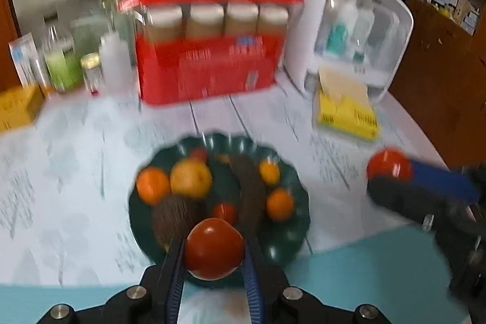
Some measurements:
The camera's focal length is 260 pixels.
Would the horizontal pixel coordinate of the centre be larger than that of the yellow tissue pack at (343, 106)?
no
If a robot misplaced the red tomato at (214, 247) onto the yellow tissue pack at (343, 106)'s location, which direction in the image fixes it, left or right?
left
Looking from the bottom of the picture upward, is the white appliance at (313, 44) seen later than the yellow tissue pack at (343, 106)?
yes
